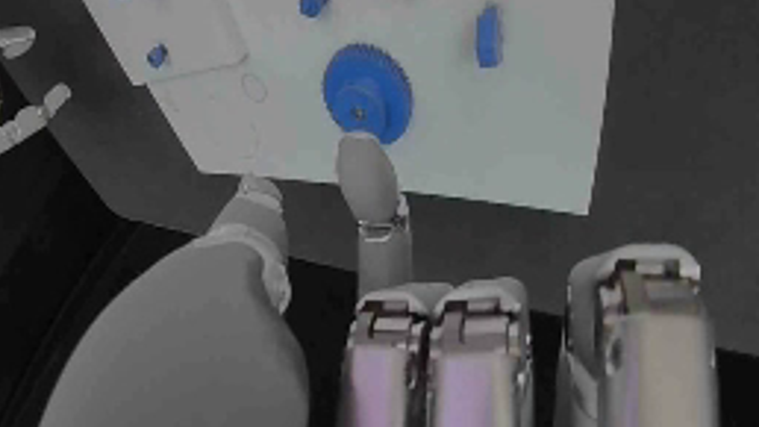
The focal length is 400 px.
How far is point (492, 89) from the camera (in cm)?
21.4
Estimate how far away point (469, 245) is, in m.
0.327
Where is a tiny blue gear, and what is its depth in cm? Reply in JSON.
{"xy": [363, 83], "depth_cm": 23.6}
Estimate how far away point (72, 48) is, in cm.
37.7
